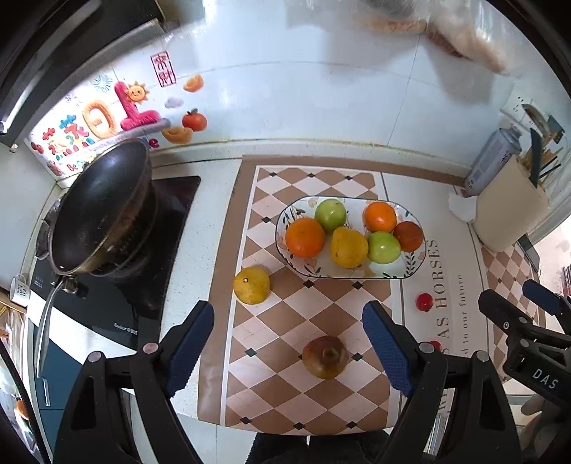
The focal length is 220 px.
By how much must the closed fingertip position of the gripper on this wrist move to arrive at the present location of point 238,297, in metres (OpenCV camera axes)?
(-0.072, 0.049, 0.187)

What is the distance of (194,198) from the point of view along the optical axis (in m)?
0.448

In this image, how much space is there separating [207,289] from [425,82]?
567 mm

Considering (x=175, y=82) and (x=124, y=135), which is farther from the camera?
(x=124, y=135)

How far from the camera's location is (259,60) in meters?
0.285

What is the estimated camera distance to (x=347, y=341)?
310 millimetres

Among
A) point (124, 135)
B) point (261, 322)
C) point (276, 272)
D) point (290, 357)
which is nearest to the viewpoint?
point (290, 357)

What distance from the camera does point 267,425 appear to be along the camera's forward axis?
0.250 meters

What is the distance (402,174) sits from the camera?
0.461 m

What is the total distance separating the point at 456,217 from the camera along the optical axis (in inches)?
15.91

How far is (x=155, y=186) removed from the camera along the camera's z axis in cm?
47.0

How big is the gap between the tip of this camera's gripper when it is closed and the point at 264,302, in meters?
0.226

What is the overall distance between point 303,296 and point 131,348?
34.4cm

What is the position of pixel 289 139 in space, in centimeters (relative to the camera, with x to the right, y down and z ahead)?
(0.6, -23.3, 45.8)

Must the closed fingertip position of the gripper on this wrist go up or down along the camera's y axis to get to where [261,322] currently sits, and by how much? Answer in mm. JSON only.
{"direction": "down", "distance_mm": 93}

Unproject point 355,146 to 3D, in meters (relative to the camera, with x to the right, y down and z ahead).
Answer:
(0.155, -0.217, 0.446)

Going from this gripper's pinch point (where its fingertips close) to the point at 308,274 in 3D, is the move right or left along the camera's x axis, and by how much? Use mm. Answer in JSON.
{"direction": "right", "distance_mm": 34}

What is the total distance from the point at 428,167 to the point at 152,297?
2.301ft

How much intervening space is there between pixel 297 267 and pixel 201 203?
25.5 centimetres

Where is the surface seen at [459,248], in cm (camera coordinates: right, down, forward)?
(37.7, 1.4, 36.9)

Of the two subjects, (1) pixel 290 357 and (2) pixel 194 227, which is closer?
(1) pixel 290 357

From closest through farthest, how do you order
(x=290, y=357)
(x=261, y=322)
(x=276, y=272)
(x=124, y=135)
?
(x=290, y=357)
(x=261, y=322)
(x=276, y=272)
(x=124, y=135)

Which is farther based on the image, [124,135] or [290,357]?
[124,135]

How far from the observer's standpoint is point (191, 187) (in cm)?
46.0

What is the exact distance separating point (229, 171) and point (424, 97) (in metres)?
0.464

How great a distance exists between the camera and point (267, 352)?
1.009 feet

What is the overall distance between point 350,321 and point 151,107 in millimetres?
594
